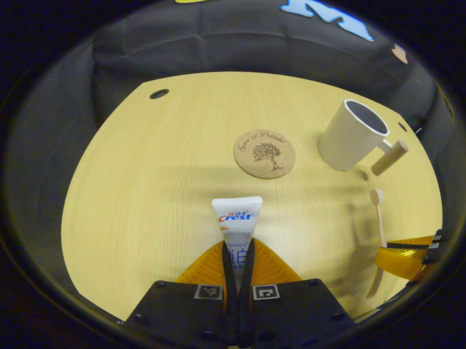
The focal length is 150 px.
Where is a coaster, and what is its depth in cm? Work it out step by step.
Position in the image: (265, 156)
Endpoints: (233, 154), (295, 154)
Apparent span = 295 - 233 = 62 px
Physical span ~ 9.6 cm
Depth = focal length * physical span / apparent span = 150 * 9.6 / 62 = 23.2 cm
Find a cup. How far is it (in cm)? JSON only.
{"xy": [356, 134], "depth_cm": 14.7}
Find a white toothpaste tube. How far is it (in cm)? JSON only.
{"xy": [237, 210], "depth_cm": 16.0}
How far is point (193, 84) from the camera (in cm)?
35.5
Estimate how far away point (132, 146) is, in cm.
22.8
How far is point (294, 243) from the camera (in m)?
0.16
